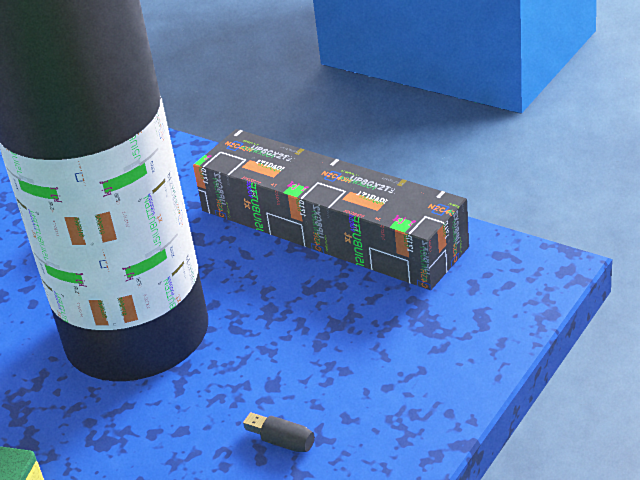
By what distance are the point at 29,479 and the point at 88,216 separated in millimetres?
136

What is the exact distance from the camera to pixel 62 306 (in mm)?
709

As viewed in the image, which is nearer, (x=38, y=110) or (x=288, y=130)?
(x=38, y=110)

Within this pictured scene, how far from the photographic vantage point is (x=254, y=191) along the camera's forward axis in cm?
80.7

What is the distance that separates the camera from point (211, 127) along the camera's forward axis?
2.160 metres

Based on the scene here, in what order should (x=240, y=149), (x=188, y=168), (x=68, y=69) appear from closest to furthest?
(x=68, y=69) → (x=240, y=149) → (x=188, y=168)

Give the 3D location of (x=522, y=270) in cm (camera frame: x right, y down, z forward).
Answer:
(12.2, 1.8, 77.0)

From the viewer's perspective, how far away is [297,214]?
796 mm

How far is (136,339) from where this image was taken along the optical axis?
71.4cm

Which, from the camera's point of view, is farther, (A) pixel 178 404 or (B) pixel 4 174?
(B) pixel 4 174

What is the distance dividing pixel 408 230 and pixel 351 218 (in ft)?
0.126

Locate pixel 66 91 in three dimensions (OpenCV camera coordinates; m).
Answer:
(-0.122, -0.071, 0.613)

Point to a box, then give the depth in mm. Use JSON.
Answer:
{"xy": [334, 207], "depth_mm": 775}

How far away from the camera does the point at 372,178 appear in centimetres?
79.4

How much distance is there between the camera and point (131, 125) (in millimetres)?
642

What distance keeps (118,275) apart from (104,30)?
0.466 ft

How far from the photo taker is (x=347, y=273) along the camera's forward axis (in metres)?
0.786

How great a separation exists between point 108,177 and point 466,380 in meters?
0.224
